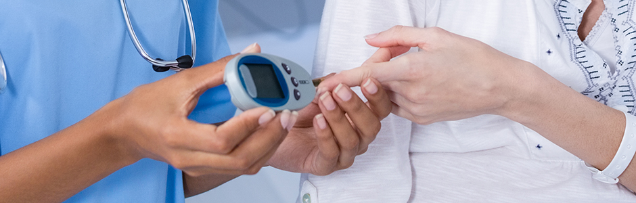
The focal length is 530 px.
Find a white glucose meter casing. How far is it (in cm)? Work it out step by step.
Position in the image: (268, 82)
Edges: (223, 75), (315, 91)
Size in pixels = sqrt((315 - 223)**2 + (91 - 75)**2) = 93 px
True size ~ 8.0 cm
Distance from the camera = focal length * true size / size in pixels = 530 * 8.0 / 93 = 45.6 cm
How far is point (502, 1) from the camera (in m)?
0.660
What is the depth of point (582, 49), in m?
0.661
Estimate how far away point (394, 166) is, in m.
0.662
